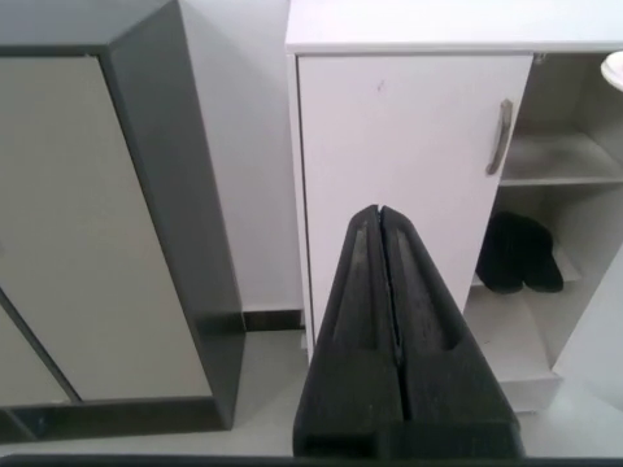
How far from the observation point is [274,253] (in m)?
0.89

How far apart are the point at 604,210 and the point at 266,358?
0.71 m

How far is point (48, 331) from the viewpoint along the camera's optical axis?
62.6 centimetres

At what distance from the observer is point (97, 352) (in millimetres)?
658

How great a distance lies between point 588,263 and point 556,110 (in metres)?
0.26

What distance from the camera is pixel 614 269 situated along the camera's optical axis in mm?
576

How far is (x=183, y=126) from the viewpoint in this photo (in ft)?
1.98

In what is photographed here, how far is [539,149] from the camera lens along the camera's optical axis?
61.4 cm

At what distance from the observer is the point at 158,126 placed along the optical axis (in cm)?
50.5

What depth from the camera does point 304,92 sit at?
0.41 metres

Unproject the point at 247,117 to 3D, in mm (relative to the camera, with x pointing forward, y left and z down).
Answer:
(704, 103, -187)

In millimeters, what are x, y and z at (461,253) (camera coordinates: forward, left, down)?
(549, -195, 26)

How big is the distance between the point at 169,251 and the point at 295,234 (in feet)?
1.14

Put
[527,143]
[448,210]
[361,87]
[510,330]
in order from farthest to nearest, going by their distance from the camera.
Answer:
[510,330] > [527,143] > [448,210] > [361,87]

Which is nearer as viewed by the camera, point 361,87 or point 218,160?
point 361,87

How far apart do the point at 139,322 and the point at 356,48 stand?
1.514 ft

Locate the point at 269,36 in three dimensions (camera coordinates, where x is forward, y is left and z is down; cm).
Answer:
(62.7, 6.0, -28.3)

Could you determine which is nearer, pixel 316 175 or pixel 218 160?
pixel 316 175

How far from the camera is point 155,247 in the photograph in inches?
20.64

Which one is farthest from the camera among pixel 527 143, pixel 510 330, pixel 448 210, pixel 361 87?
pixel 510 330

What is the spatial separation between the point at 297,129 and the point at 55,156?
0.24 m

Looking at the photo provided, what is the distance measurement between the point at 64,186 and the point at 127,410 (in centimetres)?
50.5

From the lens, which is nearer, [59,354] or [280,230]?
[59,354]
